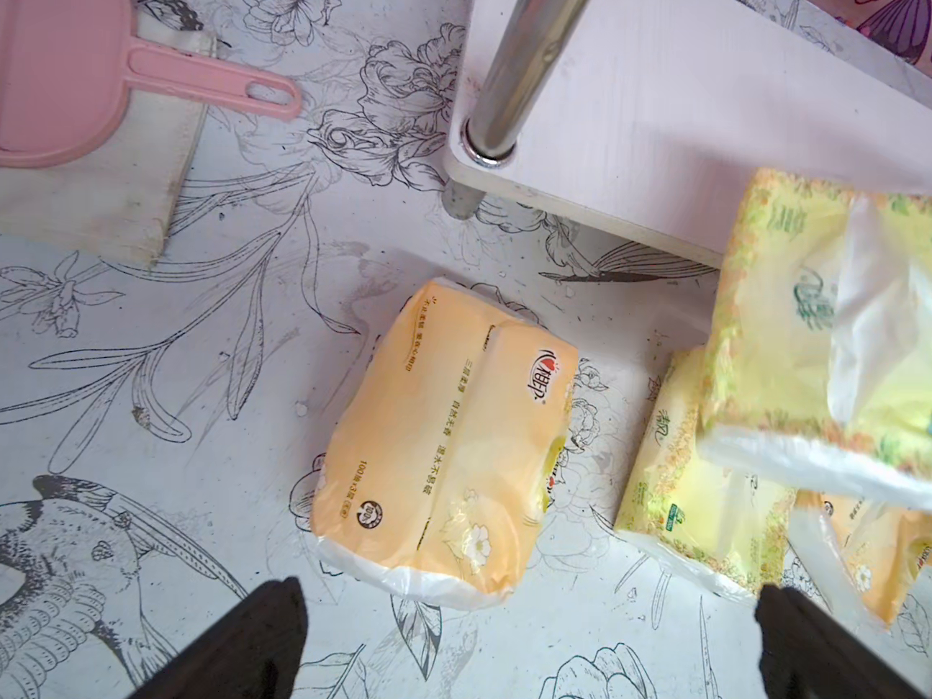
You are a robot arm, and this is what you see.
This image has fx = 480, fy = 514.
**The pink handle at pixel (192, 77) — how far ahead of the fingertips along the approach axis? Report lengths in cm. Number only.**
23

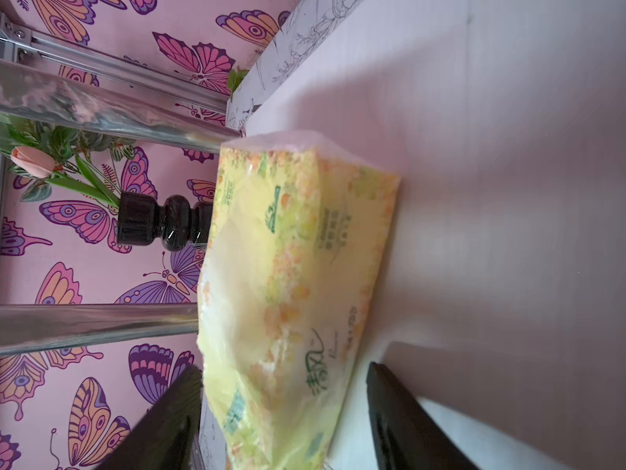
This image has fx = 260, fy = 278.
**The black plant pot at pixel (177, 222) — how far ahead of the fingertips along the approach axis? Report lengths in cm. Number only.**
38

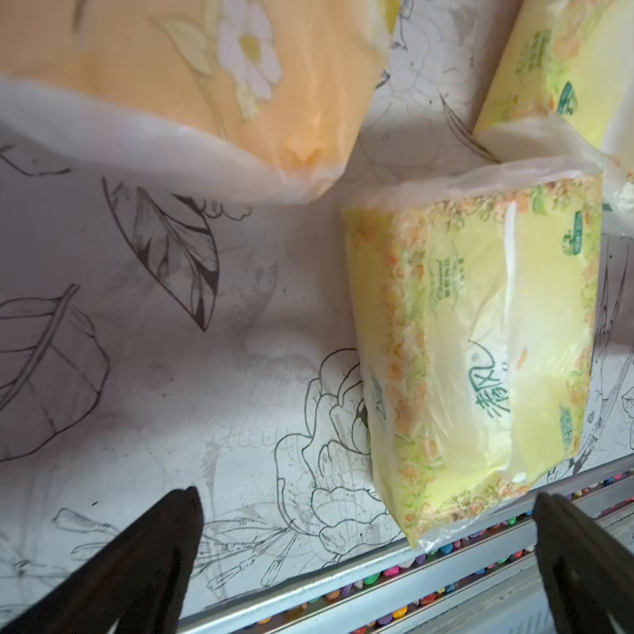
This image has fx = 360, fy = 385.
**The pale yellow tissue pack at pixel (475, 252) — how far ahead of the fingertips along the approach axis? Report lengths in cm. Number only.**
5

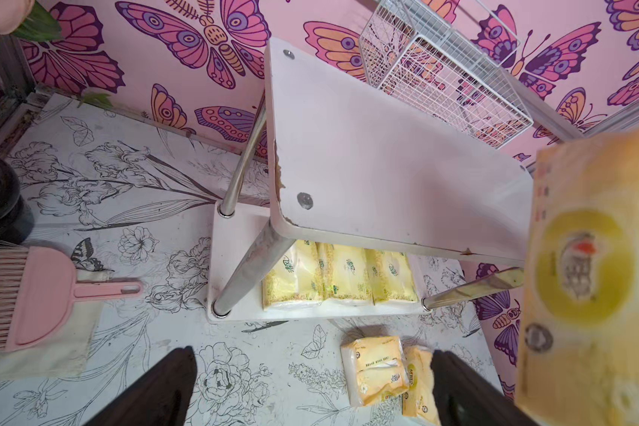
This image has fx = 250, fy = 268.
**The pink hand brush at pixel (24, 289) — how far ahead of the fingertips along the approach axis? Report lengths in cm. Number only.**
19

